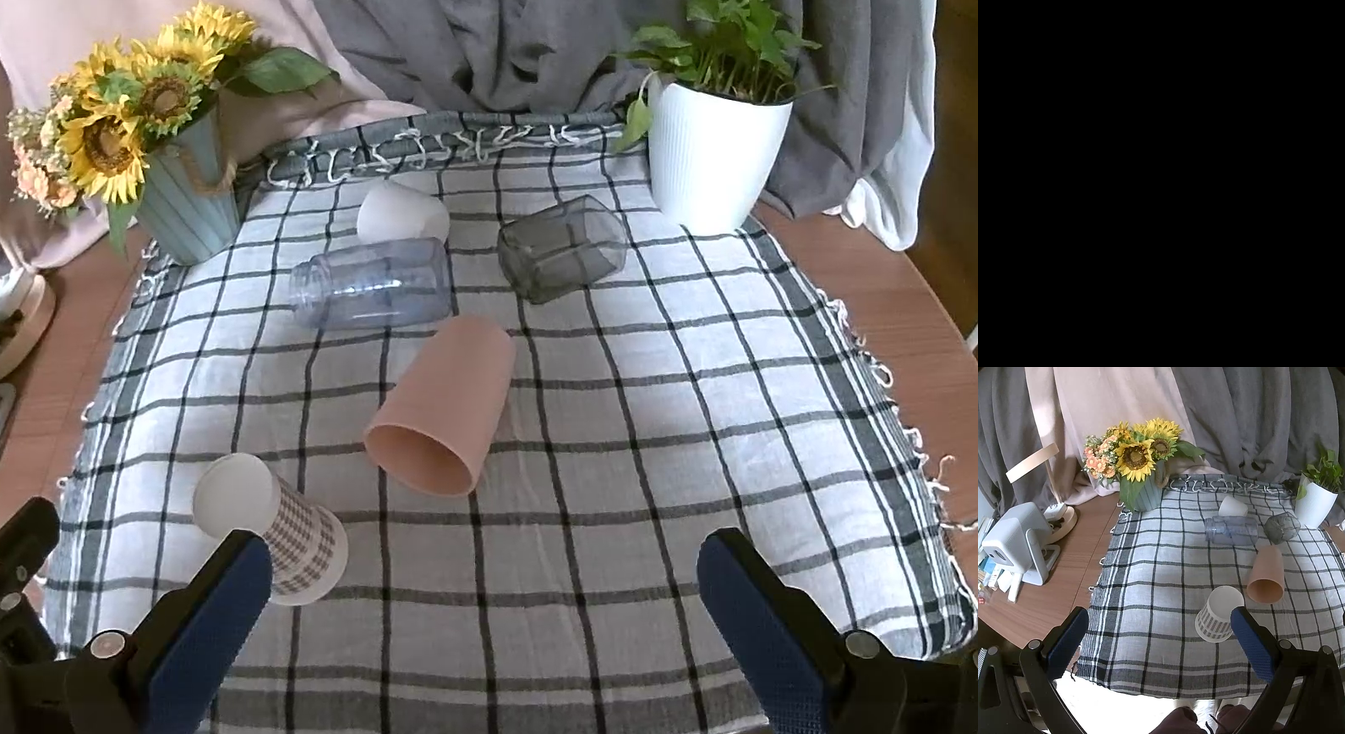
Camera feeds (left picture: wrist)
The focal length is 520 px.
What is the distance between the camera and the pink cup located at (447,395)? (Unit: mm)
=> 308 mm
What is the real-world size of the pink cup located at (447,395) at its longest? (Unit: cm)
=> 12.4 cm
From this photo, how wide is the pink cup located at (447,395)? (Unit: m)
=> 0.068 m
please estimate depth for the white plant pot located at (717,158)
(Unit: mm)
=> 406 mm
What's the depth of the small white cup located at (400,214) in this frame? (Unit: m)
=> 0.439 m
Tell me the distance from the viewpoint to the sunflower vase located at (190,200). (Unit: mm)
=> 456 mm
